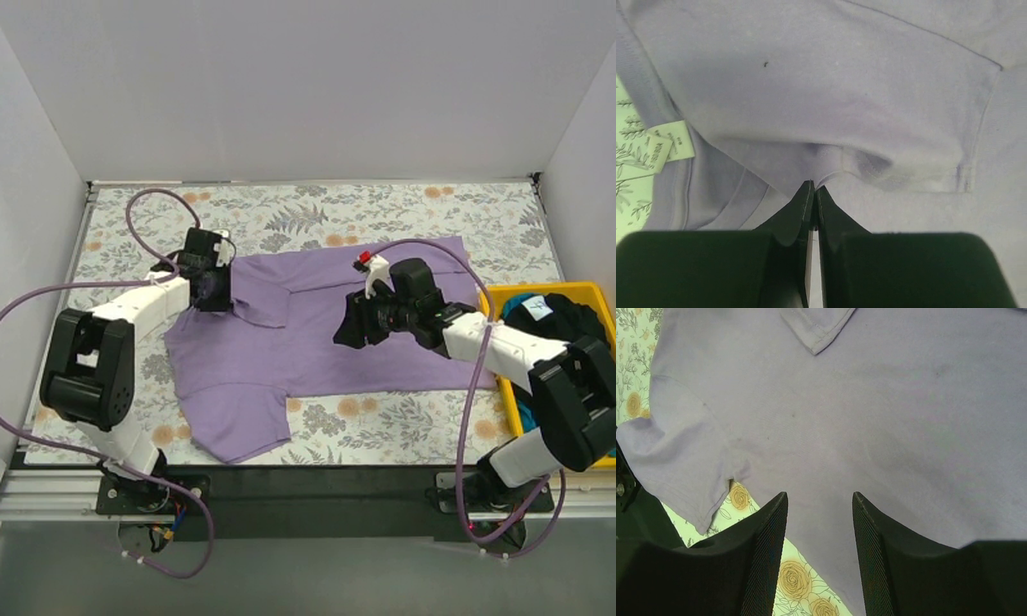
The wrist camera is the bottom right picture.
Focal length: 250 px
1. Distance between end-effector fingertips and the shirt seen at x=873, y=405?
1. 19.9 cm 2. 10.2 cm
2
